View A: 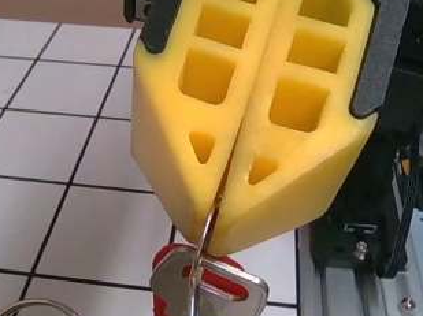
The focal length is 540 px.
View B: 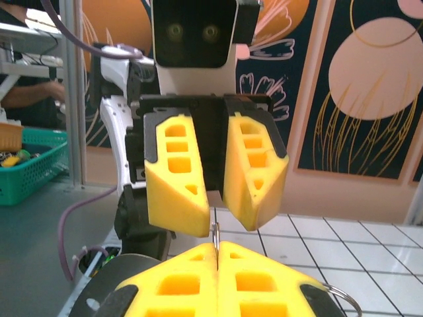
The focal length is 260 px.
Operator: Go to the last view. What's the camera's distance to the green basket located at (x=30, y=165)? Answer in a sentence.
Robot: I'd estimate 0.59m.
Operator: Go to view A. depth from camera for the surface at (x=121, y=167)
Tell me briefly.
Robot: About 0.49m.
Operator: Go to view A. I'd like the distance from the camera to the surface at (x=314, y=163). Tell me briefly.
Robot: Somewhere near 0.10m.
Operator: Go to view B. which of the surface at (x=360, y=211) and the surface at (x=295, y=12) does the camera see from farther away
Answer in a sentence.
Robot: I'd go with the surface at (x=360, y=211).
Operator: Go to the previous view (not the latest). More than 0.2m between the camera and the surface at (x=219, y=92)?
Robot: Nope
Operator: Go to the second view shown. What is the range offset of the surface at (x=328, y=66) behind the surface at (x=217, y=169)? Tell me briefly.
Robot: Looks like 0.48m.
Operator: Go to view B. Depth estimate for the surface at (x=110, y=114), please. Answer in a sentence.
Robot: It's 0.46m away.
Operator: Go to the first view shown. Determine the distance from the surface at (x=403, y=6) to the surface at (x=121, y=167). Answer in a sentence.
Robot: I get 0.40m.
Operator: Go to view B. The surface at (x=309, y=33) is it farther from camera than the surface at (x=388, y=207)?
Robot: Nope
